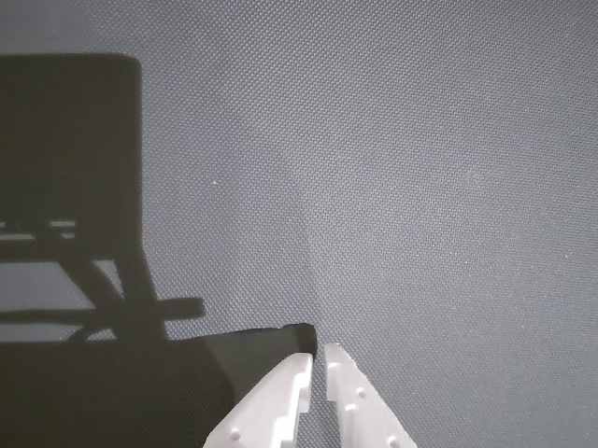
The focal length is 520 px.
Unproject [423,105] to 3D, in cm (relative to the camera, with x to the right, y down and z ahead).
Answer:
(2.3, -3.1, 13.3)

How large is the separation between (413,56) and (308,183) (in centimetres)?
4.5

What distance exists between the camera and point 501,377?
5.58 inches

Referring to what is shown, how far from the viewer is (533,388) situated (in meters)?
0.14

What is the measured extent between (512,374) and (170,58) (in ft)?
0.44

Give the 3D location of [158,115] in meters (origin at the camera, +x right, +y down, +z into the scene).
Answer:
(-0.046, -0.027, 0.123)

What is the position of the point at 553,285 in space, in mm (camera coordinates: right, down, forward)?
(66, 19, 142)

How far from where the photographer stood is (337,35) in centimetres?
12.8

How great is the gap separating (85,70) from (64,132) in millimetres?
18

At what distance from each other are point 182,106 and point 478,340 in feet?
0.34

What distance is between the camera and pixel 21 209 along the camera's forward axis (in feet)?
0.39

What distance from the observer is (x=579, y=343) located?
0.477 ft

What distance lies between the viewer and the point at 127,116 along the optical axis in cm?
12.1

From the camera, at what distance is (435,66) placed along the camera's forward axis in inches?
5.21

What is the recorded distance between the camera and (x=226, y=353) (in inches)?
5.10

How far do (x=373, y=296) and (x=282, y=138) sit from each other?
4.7 centimetres

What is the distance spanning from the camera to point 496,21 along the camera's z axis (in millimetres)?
134

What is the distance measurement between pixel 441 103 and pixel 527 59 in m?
0.03
